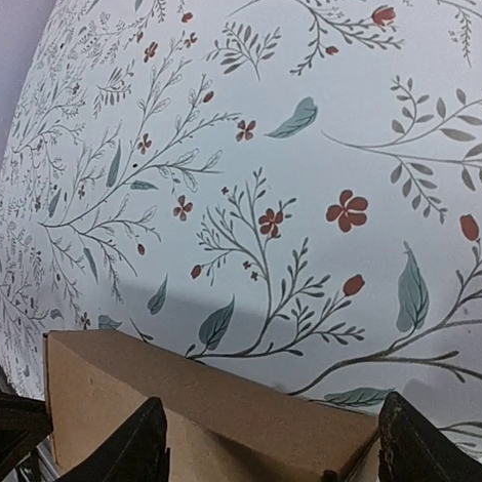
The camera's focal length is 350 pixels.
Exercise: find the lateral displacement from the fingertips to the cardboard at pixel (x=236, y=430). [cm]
left by 1.1 cm
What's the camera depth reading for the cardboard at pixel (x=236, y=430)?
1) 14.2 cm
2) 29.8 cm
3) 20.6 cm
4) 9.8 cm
4
